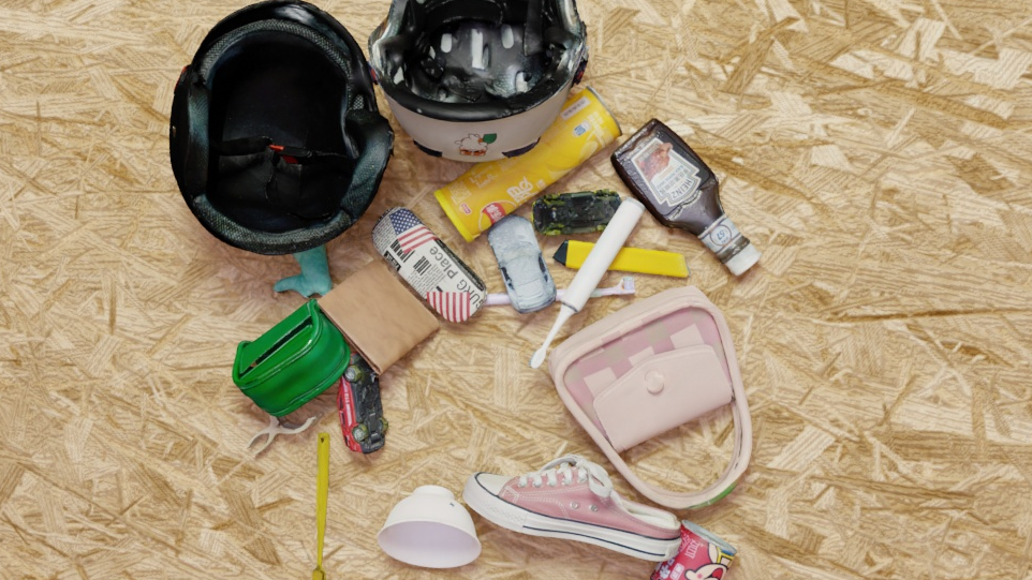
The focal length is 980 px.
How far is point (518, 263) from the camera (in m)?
1.109
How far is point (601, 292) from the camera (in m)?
1.127
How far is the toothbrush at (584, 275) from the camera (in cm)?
109.7
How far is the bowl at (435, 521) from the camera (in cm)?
113.2
